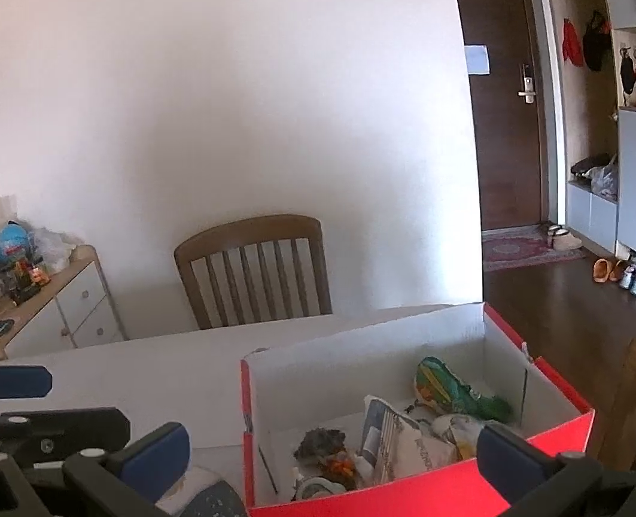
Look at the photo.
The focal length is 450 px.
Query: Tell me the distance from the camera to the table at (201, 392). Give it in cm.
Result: around 59.5 centimetres
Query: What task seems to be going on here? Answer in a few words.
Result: Picking or sorting items at a table
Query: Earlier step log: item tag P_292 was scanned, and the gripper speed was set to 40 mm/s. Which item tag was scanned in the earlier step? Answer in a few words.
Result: Item tag P_292
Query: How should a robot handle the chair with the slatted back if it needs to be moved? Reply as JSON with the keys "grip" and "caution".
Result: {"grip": "hold the top rail of the backrest firmly", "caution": "pull it slowly away from the table so it does not tip or scrape the wall"}
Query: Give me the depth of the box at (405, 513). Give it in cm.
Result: around 28.4 centimetres
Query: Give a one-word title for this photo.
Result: Indoors
